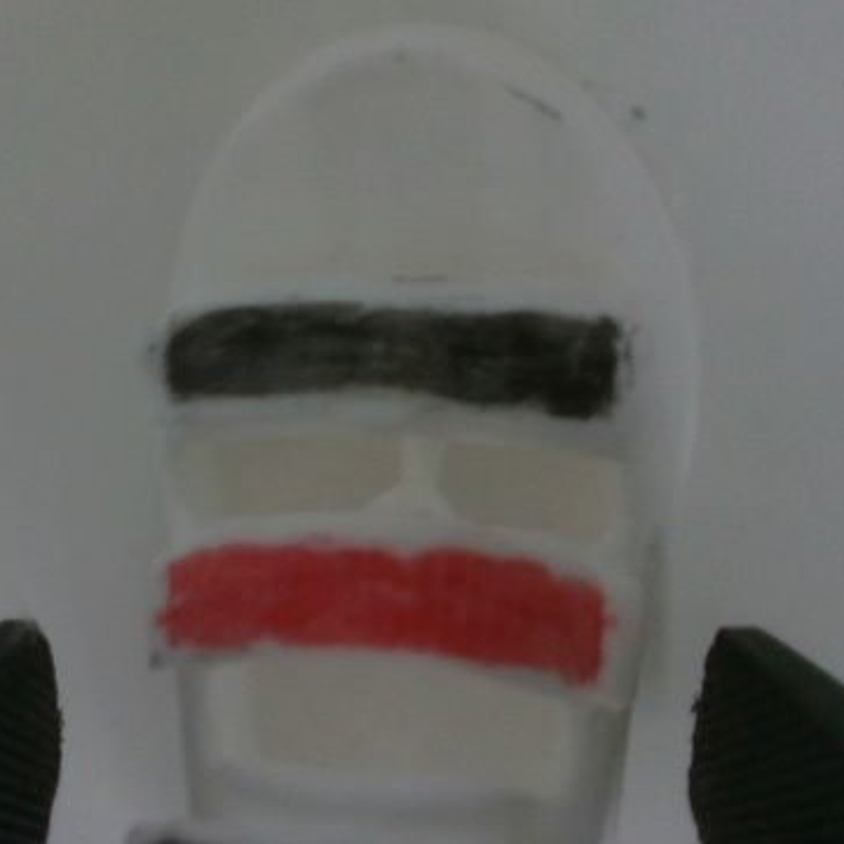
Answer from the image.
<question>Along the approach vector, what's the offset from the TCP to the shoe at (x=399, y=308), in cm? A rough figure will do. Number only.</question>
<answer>2</answer>
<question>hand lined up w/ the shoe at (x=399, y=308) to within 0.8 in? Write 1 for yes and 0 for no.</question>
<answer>0</answer>
